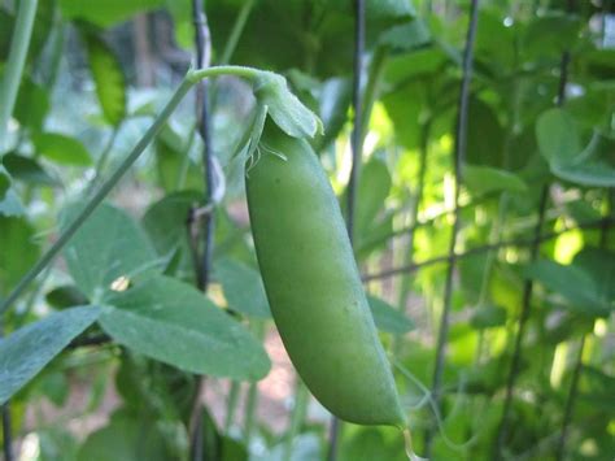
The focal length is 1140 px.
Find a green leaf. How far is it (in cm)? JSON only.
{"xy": [183, 330], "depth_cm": 30.2}
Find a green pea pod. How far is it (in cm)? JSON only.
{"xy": [318, 283], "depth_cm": 24.7}
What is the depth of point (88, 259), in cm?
32.1
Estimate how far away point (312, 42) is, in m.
0.395
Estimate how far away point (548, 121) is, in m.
0.376
